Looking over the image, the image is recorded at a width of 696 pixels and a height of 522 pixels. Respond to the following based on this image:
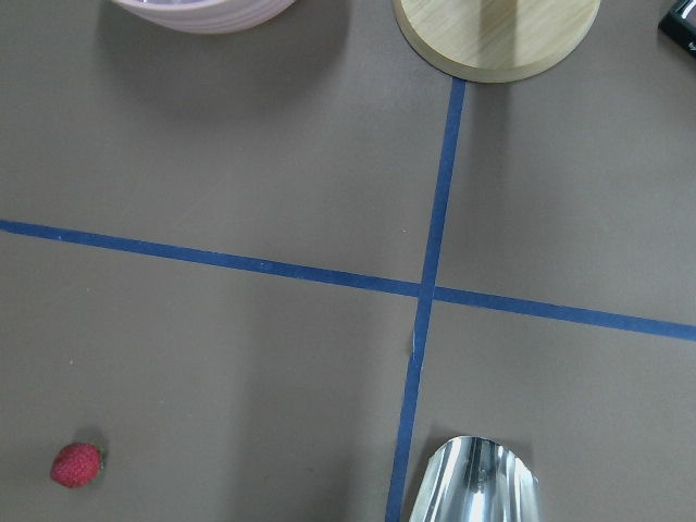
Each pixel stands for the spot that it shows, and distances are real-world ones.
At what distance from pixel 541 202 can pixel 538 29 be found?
0.123m

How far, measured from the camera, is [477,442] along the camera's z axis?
346mm

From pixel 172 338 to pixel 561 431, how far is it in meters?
0.288

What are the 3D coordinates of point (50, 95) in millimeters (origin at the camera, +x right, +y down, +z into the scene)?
(-242, -133, 407)

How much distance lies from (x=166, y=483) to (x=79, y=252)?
18.8cm

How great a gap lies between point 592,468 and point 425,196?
22.0 centimetres

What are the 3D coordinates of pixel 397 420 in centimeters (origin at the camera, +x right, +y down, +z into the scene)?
(3.4, 11.5, 35.8)

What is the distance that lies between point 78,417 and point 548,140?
0.406 metres

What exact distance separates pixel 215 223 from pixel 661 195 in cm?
32.2

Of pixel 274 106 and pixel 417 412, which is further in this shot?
pixel 274 106

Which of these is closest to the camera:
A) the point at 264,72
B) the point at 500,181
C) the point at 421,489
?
the point at 421,489

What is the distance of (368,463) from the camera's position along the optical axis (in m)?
0.358

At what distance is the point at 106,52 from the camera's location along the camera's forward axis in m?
0.404

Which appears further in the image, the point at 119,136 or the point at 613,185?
the point at 119,136

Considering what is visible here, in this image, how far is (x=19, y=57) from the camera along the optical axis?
41.2 centimetres

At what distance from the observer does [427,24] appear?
36.6 centimetres

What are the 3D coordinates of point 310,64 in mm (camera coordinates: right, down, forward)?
(-30, -149, 385)

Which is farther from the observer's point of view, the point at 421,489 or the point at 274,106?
the point at 274,106

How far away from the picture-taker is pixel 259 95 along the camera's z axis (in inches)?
15.26

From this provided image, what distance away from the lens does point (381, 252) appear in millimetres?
368

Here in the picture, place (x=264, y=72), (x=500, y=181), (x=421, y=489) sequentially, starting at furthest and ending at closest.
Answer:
(x=264, y=72)
(x=500, y=181)
(x=421, y=489)

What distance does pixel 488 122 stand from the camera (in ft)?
1.206

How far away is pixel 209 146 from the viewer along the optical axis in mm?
389
